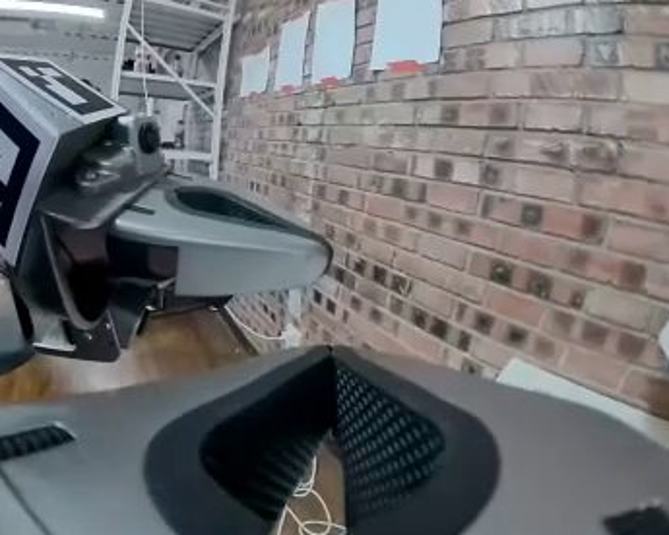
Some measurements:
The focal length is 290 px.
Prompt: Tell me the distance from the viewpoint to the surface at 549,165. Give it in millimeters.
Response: about 423 mm

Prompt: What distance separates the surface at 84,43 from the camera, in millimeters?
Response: about 2315 mm

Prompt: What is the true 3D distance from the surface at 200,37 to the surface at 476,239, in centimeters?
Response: about 214.9 cm

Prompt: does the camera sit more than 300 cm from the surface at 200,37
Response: nope

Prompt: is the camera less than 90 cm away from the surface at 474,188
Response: yep

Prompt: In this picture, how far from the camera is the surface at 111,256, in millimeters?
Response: about 110 mm

